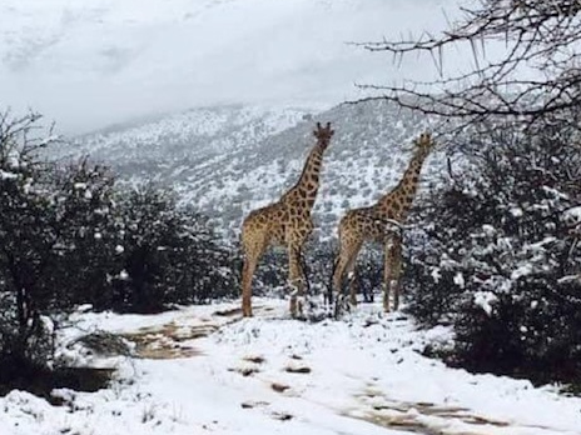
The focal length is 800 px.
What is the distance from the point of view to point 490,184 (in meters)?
12.9

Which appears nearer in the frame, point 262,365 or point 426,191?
point 262,365

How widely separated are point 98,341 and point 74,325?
1.43 feet

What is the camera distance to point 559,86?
2304 millimetres

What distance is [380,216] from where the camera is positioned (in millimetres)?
17617

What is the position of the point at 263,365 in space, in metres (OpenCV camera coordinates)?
(-0.42, 2.30, 12.52)

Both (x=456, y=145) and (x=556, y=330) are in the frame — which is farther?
(x=556, y=330)

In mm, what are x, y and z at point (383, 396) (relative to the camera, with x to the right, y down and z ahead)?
(1254, 2414, 10861)

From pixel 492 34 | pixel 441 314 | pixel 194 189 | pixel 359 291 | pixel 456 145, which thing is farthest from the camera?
pixel 194 189

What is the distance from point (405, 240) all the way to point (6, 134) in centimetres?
985

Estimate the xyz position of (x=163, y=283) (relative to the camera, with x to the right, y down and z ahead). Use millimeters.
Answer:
(-3480, 1798, 21985)

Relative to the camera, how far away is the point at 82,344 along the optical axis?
1184 centimetres

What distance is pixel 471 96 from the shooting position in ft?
7.82

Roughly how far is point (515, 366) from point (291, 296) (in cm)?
674

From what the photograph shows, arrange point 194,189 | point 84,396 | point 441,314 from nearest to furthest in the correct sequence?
1. point 84,396
2. point 441,314
3. point 194,189

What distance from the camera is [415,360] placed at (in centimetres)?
1253

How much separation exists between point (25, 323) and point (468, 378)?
20.0ft

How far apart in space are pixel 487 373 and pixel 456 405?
57.9 inches

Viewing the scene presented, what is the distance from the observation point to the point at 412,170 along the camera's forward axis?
1796 cm

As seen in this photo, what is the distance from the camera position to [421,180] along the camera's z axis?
18170 mm

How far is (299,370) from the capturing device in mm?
12145

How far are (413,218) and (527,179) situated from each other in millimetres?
13226

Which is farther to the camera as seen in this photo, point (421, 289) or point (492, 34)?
point (421, 289)
